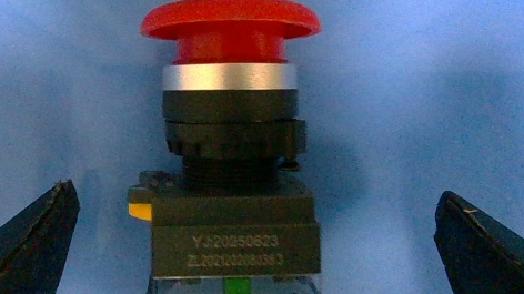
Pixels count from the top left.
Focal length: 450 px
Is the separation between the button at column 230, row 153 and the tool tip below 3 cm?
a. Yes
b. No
a
